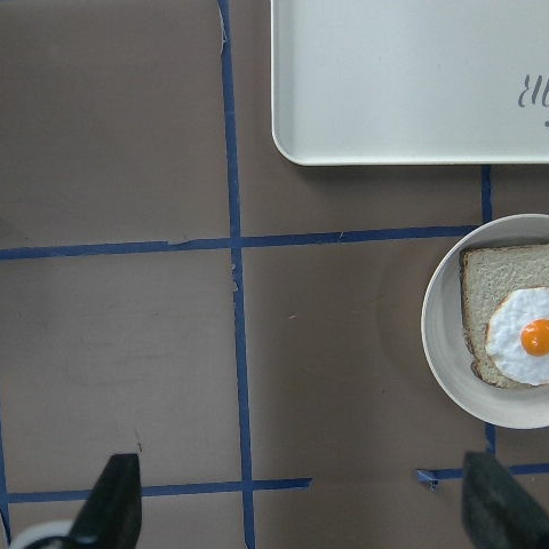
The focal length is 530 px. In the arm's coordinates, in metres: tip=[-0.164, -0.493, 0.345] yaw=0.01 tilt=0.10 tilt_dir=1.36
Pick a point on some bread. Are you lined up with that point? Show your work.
Bread: pixel (493, 271)
Going straight down, the gripper lands at: (264, 329)
Gap right in the image ~ 0.210 m
Gap up in the image ~ 0.051 m
Image right, in the arm's axes = (cos(yaw), sin(yaw)) = (cos(0.01), sin(0.01)) = (1.000, 0.010)
Image up, in the arm's axes = (-sin(yaw), cos(yaw)) = (-0.010, 1.000)
Move = gap right * image right + gap up * image up = 0.210 * (1.000, 0.010) + 0.051 * (-0.010, 1.000) = (0.209, 0.053) m
Goal = tip + move = (-0.164, -0.493) + (0.209, 0.053) = (0.045, -0.440) m
Distance to move = sqrt(0.209**2 + 0.053**2) = 0.216 m
Lined up (within 0.02 m)? 0.216 >= 0.02, so no
